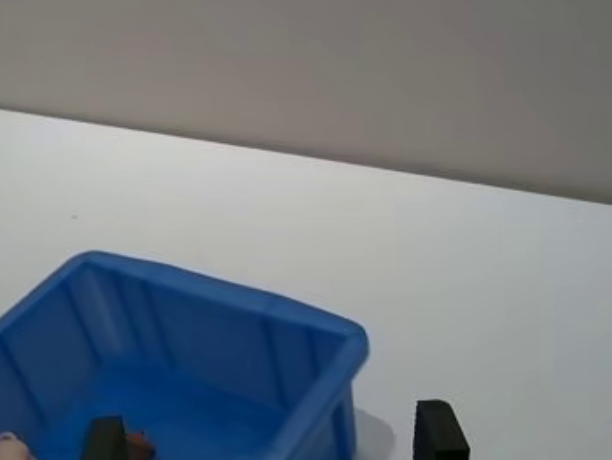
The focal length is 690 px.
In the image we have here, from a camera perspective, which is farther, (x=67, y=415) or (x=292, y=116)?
(x=292, y=116)

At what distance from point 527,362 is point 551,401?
27mm

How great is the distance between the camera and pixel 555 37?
0.432 m

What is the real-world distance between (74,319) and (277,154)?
0.863ft

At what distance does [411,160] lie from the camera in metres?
0.533

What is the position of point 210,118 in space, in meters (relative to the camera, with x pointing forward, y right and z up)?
(0.611, -0.085, 0.099)

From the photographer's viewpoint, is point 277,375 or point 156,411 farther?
point 156,411

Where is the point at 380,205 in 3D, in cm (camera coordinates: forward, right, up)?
(50.1, 5.2, 1.7)

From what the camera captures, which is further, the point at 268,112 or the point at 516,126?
the point at 268,112

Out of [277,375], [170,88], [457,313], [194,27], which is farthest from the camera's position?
[170,88]

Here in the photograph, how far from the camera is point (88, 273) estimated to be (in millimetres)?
366

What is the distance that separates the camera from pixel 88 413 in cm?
36.4

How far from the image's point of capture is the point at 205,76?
587 mm

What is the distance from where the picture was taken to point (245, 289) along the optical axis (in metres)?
0.328

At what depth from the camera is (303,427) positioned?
257mm

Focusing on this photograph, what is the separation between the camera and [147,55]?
0.606 m

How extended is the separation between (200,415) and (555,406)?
0.177m

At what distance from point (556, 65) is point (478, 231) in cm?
11.3

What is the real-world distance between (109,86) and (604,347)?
19.22 inches

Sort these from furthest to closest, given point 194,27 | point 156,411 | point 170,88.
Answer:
point 170,88
point 194,27
point 156,411

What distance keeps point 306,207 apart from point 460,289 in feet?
0.462

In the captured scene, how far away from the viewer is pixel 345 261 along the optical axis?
1.493ft

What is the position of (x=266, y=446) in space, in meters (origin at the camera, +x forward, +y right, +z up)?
(0.336, -0.020, -0.107)
